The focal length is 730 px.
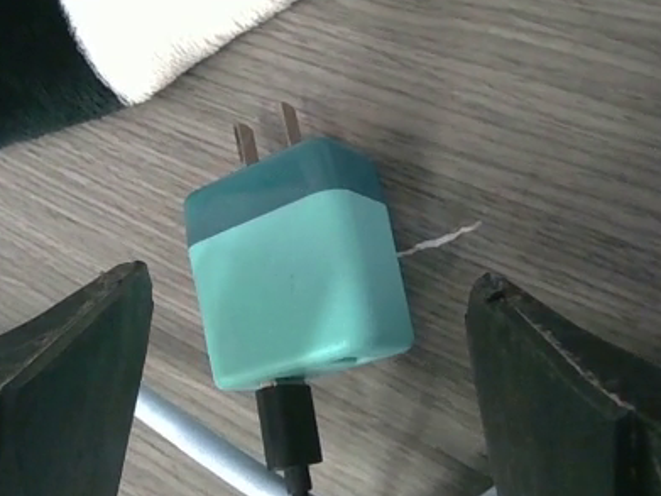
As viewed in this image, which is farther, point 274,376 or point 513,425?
point 274,376

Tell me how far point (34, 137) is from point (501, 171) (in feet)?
0.461

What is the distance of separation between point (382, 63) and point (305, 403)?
0.254 feet

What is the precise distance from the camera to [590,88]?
14.7 cm

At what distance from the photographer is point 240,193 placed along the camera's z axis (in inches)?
6.13

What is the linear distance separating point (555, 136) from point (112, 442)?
0.342 ft

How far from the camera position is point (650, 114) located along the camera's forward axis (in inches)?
5.61

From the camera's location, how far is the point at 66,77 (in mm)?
182

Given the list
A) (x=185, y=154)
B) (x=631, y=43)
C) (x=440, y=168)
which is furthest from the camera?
(x=185, y=154)

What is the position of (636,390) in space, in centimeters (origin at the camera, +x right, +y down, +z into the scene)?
(3.6, 1.7, 8.7)

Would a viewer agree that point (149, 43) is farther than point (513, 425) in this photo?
Yes

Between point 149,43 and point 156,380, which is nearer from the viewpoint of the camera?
point 149,43

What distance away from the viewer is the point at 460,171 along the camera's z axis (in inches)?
6.33

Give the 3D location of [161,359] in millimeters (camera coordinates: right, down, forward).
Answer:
(-47, 31, 204)

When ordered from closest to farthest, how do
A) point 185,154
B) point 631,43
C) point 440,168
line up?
1. point 631,43
2. point 440,168
3. point 185,154

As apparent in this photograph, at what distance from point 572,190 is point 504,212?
15 mm

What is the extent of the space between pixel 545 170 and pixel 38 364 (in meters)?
0.106

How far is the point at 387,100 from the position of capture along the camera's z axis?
16.6cm

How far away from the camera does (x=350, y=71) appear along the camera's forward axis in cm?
16.9

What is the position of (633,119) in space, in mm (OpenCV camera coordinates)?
(60, -26, 144)

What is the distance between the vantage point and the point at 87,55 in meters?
0.176

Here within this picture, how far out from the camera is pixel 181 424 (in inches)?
6.81

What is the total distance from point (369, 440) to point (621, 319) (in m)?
0.065
